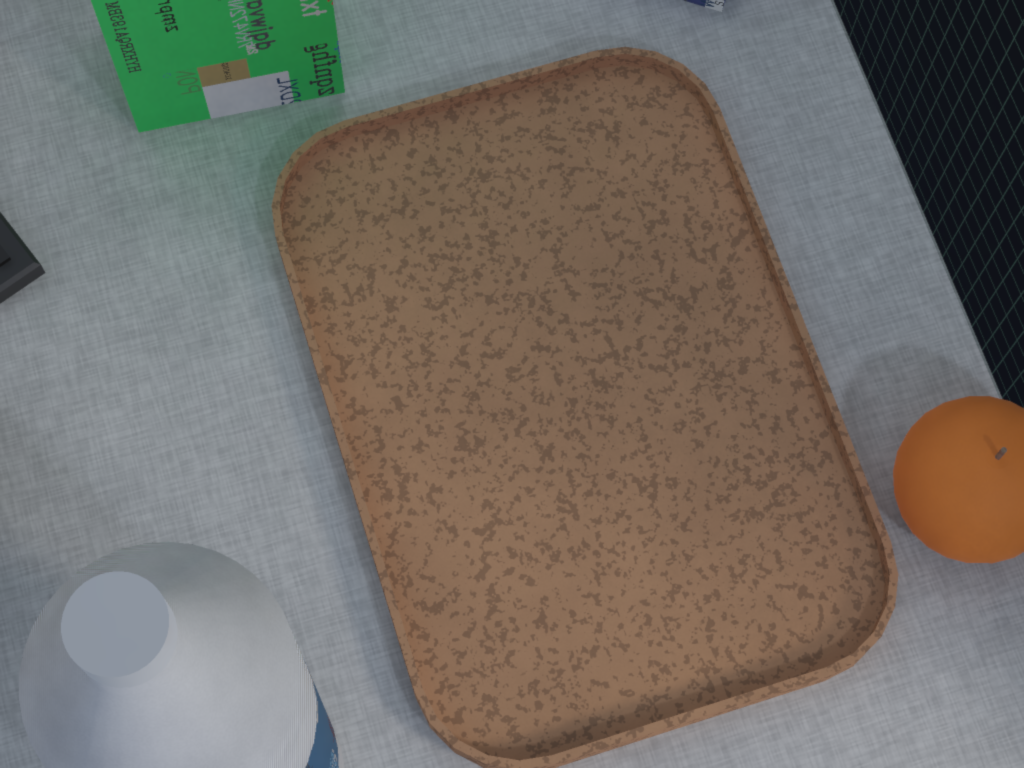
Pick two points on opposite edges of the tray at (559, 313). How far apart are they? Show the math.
Physical size ≈ 31.8 cm
Endpoints: (488, 80), (685, 725)
Size in pixels = √((685 − 488)² + (725 − 80)²) = 674 px
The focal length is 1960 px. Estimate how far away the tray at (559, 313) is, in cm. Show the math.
Distance from the camera = focal length × physical size / size in pixels = 1960 × 31.8 / 674 = 92.5 cm
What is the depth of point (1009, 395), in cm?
130.5
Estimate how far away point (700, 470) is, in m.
0.883
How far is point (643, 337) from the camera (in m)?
0.904
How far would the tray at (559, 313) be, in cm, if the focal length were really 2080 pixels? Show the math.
Distance from the camera = focal length × physical size / size in pixels = 2080 × 31.8 / 674 = 98.1 cm
